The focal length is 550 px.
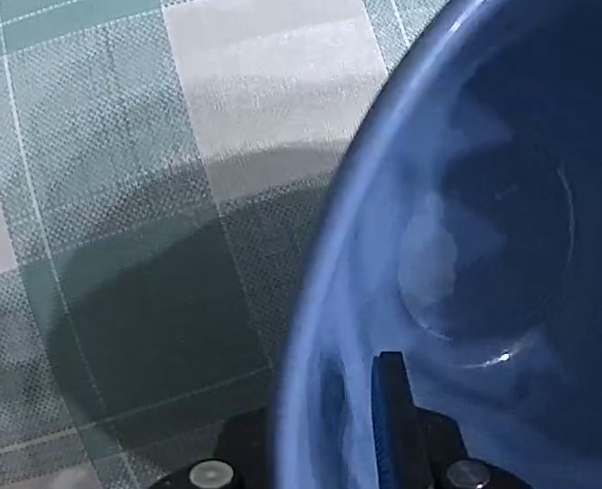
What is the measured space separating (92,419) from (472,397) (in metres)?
0.131

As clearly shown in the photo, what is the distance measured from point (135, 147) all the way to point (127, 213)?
23mm

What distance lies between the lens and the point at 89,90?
18.3 centimetres

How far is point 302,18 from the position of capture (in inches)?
7.89

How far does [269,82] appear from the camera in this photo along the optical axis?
19.8 centimetres

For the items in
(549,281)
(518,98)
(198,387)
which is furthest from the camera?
(198,387)

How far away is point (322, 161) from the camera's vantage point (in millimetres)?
201

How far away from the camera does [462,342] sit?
0.537 ft

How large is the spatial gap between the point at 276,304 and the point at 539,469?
0.353 feet

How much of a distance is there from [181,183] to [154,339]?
56 millimetres

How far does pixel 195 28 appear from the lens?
0.192m

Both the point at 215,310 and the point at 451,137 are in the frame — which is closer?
the point at 451,137

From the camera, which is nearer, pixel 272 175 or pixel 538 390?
pixel 538 390

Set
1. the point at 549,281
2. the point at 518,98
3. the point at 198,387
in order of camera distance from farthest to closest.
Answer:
the point at 198,387, the point at 549,281, the point at 518,98

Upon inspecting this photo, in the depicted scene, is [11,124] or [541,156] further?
[11,124]

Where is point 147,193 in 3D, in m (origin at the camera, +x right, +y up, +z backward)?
(-0.054, 0.017, -0.188)

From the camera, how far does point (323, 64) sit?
0.202 m

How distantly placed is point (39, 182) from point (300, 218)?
0.096m

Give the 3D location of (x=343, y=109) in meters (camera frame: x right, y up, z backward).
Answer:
(0.016, 0.051, -0.204)

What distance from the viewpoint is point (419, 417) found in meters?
0.091

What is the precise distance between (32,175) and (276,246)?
0.302ft

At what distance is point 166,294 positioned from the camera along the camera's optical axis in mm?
189

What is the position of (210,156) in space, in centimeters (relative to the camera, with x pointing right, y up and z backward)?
(-3.3, 3.1, -19.3)
